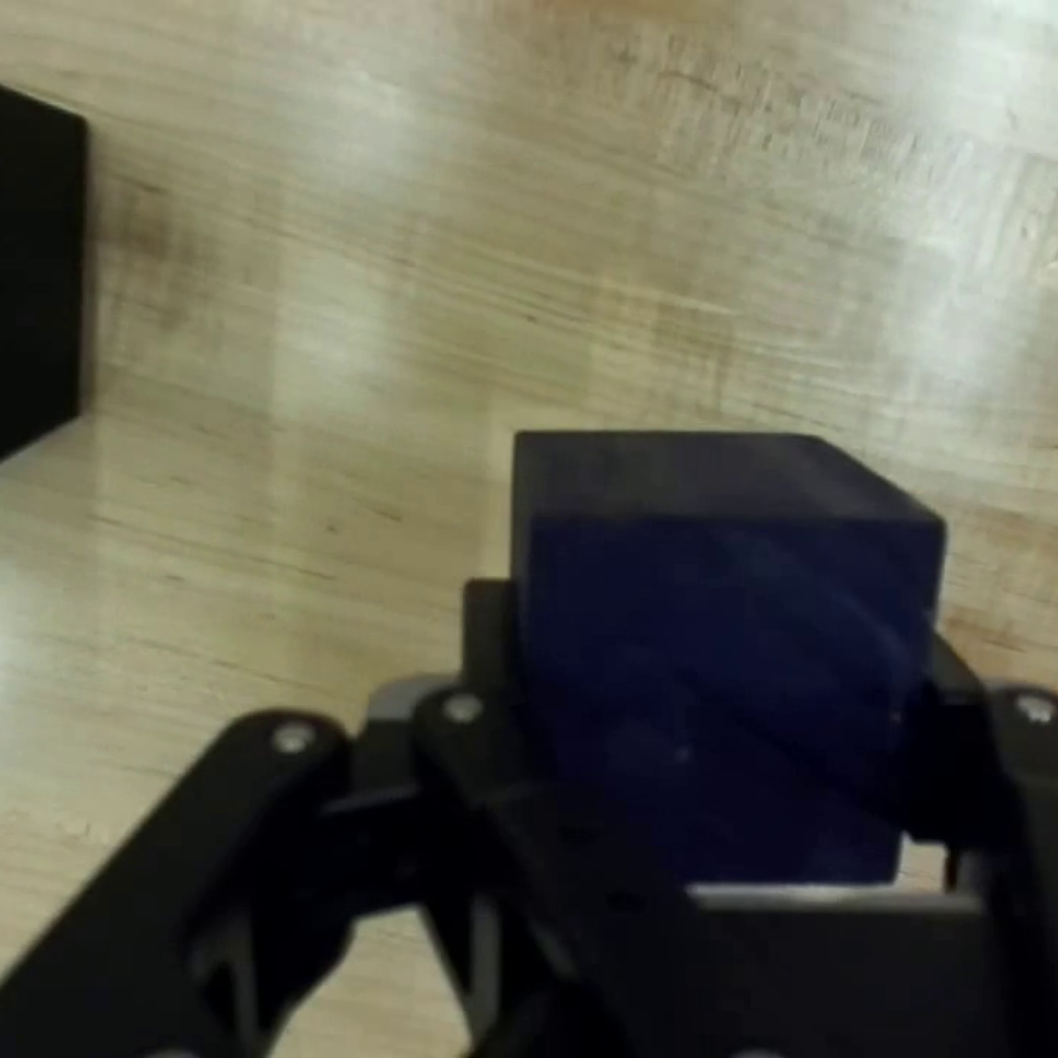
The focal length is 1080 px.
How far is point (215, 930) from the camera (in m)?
0.089
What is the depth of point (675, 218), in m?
0.247
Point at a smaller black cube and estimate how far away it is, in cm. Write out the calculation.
Pixel: (722, 601)
Opposite edges: (514, 652), (928, 664)
Size in the image = sqrt((928 - 514)**2 + (664 - 652)**2) = 414 px
Physical size ~ 5.1 cm
Depth = focal length * physical size / size in the image = 1080 * 5.1 / 414 = 13.3 cm
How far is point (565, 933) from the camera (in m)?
0.083
